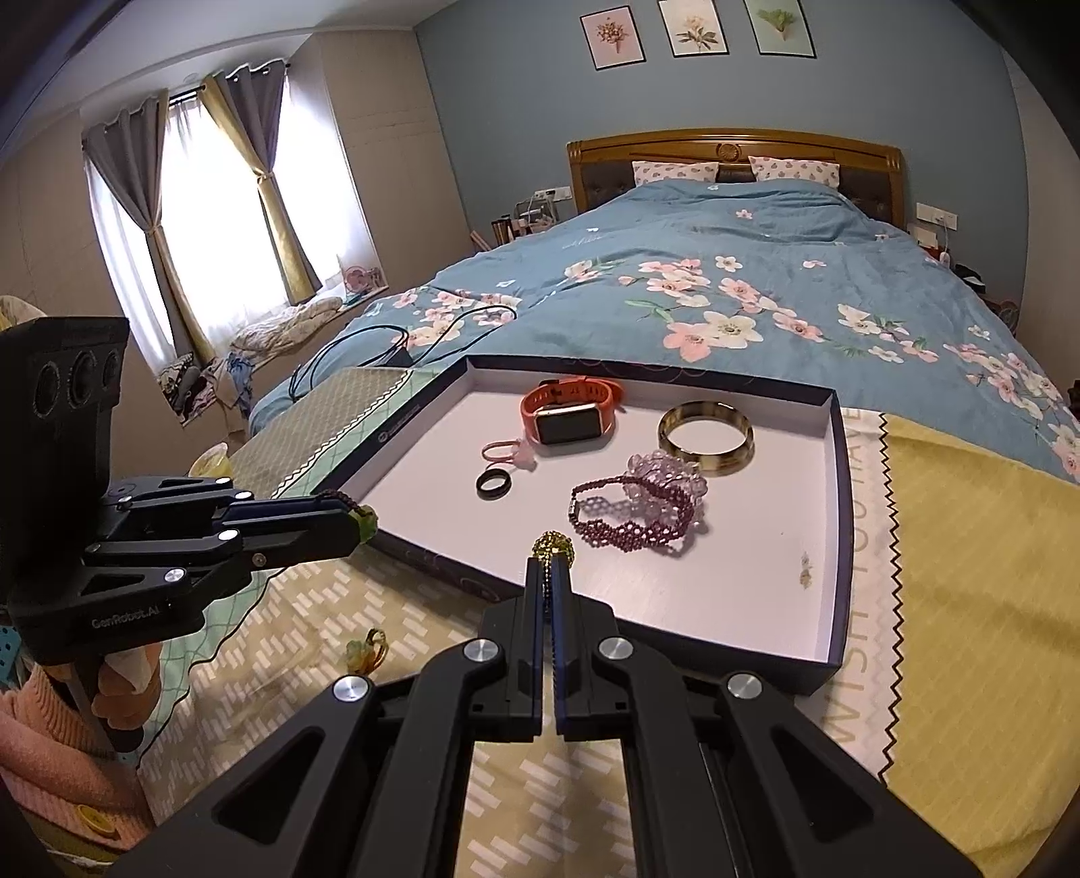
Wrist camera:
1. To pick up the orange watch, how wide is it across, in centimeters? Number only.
6.4
